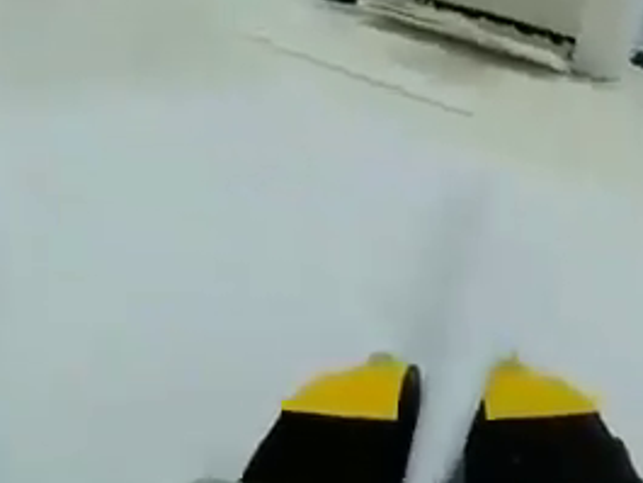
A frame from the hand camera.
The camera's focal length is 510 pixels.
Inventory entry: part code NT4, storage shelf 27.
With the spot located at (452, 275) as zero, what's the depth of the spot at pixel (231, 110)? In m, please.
0.109
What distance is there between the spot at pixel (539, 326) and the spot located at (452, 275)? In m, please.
0.036
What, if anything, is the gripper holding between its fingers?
The gripper doesn't appear to be holding anything.
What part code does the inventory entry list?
The inventory entry lists part code NT4.
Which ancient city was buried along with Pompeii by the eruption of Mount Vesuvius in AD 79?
Herculaneum was also buried by that eruption.
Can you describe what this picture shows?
It is a blurry view of a plain, pale surface, with two black gripper fingers with yellow tips at the bottom and part of a whitish object with a dark edge at the top right.
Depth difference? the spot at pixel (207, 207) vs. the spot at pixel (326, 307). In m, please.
0.039
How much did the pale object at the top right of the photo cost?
The photo can't tell us what that object cost.
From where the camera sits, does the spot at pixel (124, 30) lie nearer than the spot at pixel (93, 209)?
No.
